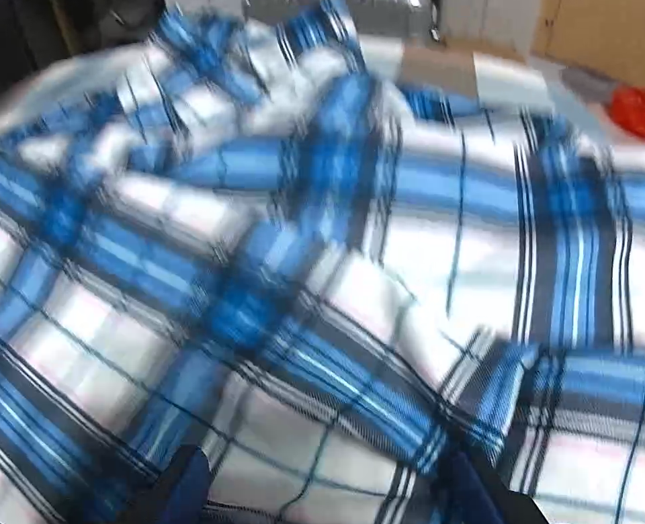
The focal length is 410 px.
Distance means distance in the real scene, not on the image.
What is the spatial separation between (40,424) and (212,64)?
0.240m

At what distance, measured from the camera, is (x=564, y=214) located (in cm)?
14.0

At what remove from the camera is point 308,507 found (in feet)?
0.317

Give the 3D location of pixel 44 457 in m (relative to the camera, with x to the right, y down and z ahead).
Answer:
(-0.093, 0.058, 0.104)

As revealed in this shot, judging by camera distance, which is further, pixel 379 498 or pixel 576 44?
pixel 576 44

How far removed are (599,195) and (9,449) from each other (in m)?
0.236

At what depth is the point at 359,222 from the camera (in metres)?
0.149

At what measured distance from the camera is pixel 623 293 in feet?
0.376

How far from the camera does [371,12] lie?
846 mm

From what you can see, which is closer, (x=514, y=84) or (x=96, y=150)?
(x=96, y=150)

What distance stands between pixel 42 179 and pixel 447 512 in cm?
20.9

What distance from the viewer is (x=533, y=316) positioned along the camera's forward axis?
0.123 m

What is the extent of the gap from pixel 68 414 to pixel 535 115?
0.249 meters

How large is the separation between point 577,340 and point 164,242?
0.152m

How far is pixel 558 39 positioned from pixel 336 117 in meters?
1.637

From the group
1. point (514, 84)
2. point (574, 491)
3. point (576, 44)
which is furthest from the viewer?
point (576, 44)

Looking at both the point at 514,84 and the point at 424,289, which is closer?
the point at 424,289

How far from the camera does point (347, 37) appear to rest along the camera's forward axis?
0.255 m

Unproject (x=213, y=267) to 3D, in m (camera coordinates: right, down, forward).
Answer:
(-0.039, 0.001, 0.145)

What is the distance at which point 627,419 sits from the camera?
8.8 cm

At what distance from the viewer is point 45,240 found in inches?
6.02

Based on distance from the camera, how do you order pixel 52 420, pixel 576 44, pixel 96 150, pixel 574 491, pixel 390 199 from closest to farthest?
1. pixel 574 491
2. pixel 52 420
3. pixel 390 199
4. pixel 96 150
5. pixel 576 44

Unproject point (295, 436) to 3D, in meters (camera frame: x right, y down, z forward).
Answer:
(-0.008, 0.048, 0.110)
